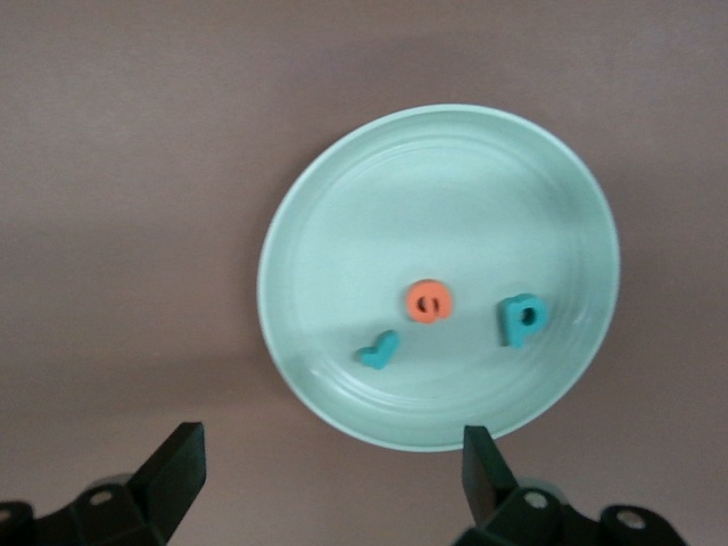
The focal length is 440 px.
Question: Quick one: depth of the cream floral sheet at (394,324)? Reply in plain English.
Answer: There isn't a cream floral sheet in this view.

Question: what's the real distance the green plate at (455,183) to pixel (544,363)
Reply in plain English.
Answer: From the green plate at (455,183) to pixel (544,363) it is 12 centimeters.

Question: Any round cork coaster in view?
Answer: no

